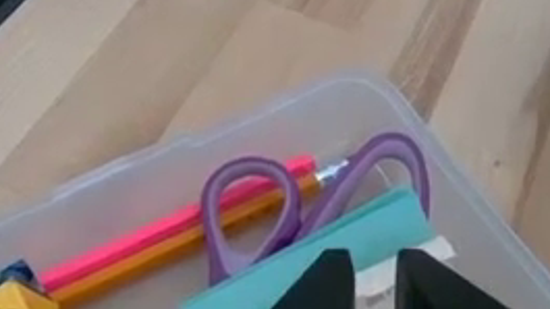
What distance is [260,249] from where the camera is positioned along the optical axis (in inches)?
8.58

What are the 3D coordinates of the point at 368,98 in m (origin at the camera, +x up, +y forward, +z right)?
(0.023, 0.280, 0.039)

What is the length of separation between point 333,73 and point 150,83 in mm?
77

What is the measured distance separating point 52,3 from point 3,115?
2.42 inches

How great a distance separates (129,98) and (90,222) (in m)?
0.058

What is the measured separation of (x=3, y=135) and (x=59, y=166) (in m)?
0.027

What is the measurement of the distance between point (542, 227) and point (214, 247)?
0.126m

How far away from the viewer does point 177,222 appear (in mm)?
238

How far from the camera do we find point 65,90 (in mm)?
278

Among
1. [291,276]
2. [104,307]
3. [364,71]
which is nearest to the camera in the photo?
[291,276]

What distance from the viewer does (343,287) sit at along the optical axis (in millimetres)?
89

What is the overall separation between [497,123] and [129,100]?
152 millimetres

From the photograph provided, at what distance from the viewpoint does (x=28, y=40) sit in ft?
0.953

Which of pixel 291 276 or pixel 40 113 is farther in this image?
pixel 40 113

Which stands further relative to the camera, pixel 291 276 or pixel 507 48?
pixel 507 48

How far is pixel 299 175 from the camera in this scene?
255mm

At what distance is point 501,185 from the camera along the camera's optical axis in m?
0.261

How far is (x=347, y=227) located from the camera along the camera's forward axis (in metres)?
0.200

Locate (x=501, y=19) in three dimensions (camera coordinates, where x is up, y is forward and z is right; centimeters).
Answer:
(6.3, 30.8, 10.5)

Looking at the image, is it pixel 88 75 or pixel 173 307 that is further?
pixel 88 75

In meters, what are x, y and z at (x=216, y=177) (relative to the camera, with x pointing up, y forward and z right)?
(-0.008, 0.235, -0.020)

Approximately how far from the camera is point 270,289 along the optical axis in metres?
0.195

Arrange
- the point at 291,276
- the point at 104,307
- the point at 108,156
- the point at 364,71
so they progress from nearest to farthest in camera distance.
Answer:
the point at 291,276
the point at 104,307
the point at 108,156
the point at 364,71
